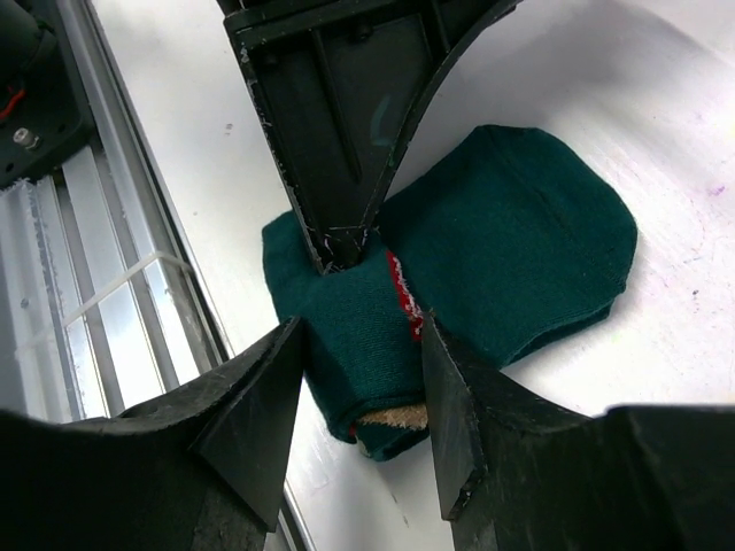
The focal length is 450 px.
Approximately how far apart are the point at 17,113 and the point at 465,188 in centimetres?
29.0

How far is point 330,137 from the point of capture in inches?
5.73

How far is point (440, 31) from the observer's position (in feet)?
0.451

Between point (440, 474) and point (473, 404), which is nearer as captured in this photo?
point (473, 404)

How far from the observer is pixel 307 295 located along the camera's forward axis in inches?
6.09

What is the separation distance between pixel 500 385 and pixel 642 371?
3.18 inches

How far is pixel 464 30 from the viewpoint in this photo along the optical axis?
0.139m

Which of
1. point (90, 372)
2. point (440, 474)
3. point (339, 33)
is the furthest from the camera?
point (90, 372)

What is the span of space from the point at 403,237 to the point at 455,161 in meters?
0.038

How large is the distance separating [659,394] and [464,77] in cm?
14.9

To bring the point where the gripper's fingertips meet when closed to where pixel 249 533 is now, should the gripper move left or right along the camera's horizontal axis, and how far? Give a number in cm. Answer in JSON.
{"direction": "left", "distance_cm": 2.0}

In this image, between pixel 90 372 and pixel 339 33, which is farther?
pixel 90 372

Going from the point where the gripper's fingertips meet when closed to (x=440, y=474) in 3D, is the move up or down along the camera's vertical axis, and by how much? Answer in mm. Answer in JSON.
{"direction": "down", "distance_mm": 28}

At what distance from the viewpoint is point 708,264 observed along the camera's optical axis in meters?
0.147

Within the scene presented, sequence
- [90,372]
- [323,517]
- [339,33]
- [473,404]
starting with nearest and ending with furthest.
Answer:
[473,404] → [339,33] → [323,517] → [90,372]

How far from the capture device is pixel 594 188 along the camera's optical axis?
0.159 meters

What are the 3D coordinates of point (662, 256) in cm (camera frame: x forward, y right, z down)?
(15.2, 9.7, -0.6)

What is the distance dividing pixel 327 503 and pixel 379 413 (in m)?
0.048

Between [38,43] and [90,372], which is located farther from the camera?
[38,43]

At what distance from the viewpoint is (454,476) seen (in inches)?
3.26

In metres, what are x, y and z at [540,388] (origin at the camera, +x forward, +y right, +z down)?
(0.150, 0.054, 0.038)

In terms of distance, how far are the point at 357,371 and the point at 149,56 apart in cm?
26.1

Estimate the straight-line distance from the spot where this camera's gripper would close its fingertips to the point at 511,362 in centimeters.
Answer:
5.3

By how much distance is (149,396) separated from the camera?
0.193 m

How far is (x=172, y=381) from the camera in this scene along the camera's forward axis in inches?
7.56

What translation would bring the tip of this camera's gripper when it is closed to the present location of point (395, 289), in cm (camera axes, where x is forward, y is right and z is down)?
(0.2, 1.2, -1.3)

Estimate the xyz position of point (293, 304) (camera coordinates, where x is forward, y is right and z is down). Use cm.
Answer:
(15.5, -2.9, 1.1)
